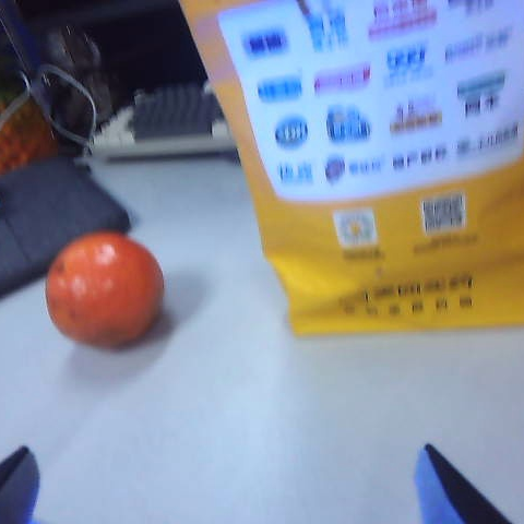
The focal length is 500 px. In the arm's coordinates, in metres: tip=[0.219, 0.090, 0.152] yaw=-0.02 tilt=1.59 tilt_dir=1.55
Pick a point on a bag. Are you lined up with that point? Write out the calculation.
Bag: pixel (399, 164)
Going straight down, the gripper lands: below the image
Error right in the image ≈ 0.060 m
Error up in the image ≈ 0.145 m
Image right, in the arm's axes = (cos(yaw), sin(yaw)) = (cos(-0.02), sin(-0.02)) = (1.000, -0.020)
Image up, in the arm's axes = (-sin(yaw), cos(yaw)) = (0.020, 1.000)
Move = error right * image right + error up * image up = 0.060 * (1.000, -0.020) + 0.145 * (0.020, 1.000) = (0.063, 0.144) m
Target = tip + move = (0.219, 0.090) + (0.063, 0.144) = (0.282, 0.234) m
Length of the move = sqrt(0.063^2 + 0.144^2) = 0.157 m
Lined up (within 0.02 m)? 0.157 >= 0.02, so no
